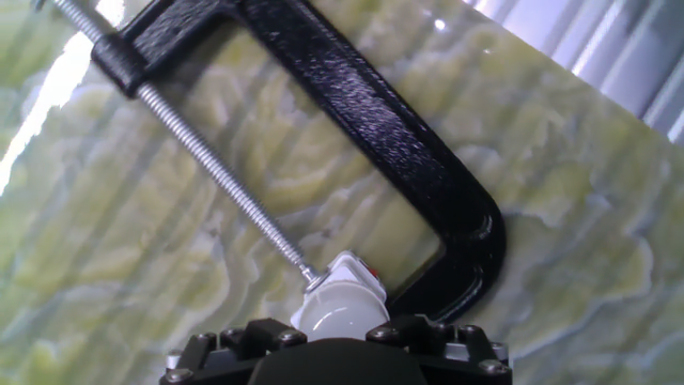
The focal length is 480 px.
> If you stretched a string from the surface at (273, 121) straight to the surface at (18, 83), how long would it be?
7.3 inches
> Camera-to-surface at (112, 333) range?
13.9 inches
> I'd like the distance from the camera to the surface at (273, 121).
13.5 inches
